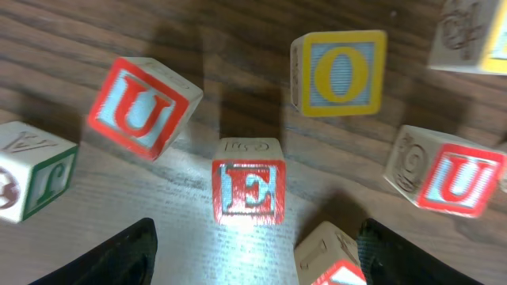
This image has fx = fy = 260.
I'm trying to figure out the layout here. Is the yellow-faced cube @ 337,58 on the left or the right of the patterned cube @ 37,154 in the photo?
right
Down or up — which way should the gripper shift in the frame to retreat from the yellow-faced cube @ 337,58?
down
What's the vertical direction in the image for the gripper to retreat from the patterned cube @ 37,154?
down
